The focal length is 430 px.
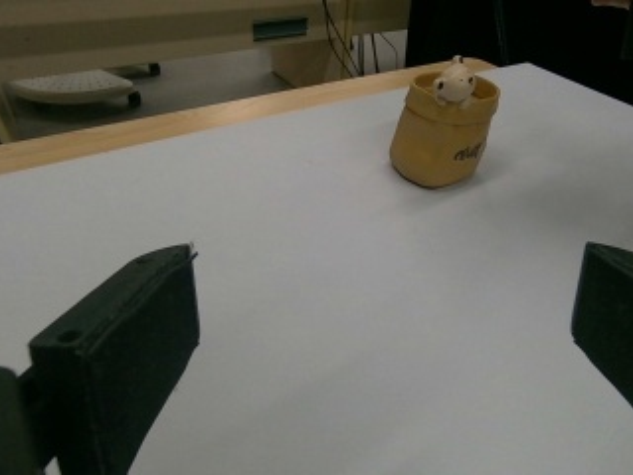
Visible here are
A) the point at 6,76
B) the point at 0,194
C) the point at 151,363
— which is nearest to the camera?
the point at 151,363

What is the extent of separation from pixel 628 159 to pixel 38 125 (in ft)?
6.217

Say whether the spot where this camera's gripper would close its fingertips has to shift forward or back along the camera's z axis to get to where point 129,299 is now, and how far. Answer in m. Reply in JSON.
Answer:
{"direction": "back", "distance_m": 0.040}

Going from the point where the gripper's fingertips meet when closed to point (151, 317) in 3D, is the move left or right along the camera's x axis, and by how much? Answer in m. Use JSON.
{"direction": "left", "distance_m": 0.044}

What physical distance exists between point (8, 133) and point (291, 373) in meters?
1.418

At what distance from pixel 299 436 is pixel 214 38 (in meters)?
1.487

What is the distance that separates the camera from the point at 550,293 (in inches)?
10.90

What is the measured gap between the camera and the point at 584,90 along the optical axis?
56.7 cm

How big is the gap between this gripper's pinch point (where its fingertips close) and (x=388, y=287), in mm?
169

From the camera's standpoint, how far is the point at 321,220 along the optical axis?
32.9cm

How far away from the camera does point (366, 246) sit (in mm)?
308

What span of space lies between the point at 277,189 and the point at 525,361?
22.3 cm

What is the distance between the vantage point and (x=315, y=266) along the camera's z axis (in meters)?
0.291

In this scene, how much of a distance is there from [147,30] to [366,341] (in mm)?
1389

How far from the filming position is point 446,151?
345 millimetres

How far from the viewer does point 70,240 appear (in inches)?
11.89

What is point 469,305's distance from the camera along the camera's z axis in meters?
0.267

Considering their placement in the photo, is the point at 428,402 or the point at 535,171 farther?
the point at 535,171

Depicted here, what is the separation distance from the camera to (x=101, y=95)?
172.0 centimetres

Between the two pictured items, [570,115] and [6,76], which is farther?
[6,76]

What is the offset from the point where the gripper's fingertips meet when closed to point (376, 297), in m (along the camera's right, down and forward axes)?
(0.022, 0.031, 0.158)

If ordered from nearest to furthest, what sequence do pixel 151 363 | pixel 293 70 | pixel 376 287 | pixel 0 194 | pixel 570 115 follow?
pixel 151 363
pixel 376 287
pixel 0 194
pixel 570 115
pixel 293 70

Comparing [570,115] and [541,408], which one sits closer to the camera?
[541,408]

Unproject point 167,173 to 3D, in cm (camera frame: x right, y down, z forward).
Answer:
(-12.6, -5.4, 37.1)

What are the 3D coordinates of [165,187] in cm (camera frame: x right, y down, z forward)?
(-12.2, -4.1, 35.4)

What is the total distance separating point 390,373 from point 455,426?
4.2 centimetres

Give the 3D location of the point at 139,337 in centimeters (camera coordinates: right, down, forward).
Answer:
(-2.9, 1.6, 7.2)
